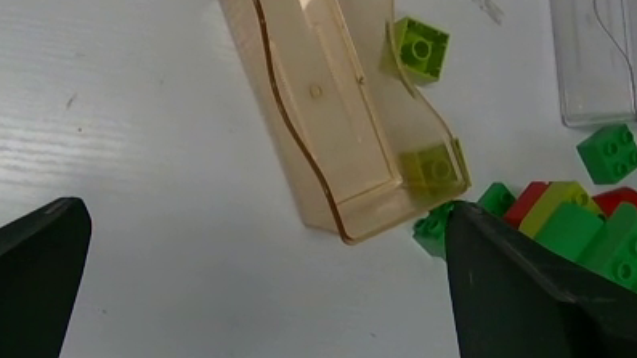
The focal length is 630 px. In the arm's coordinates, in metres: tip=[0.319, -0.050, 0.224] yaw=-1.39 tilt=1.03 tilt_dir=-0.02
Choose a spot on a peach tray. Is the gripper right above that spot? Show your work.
Peach tray: at (312, 76)
Spot straight below the gripper: (146, 215)
Gap right in the picture ≈ 0.096 m
Gap up in the picture ≈ 0.085 m
Picture right, in the arm's axes = (cos(yaw), sin(yaw)) = (cos(-1.39), sin(-1.39)) = (0.180, -0.984)
Picture up, in the arm's axes = (-sin(yaw), cos(yaw)) = (0.984, 0.180)
Move = gap right × picture right + gap up × picture up = 0.096 × (0.180, -0.984) + 0.085 × (0.984, 0.180) = (0.101, -0.079) m
New position = tip + move = (0.319, -0.050) + (0.101, -0.079) = (0.420, -0.129) m
Distance to move = √(0.101² + (-0.079)²) = 0.128 m
Lined up (within 0.02 m)? 0.128 ≥ 0.02, so no
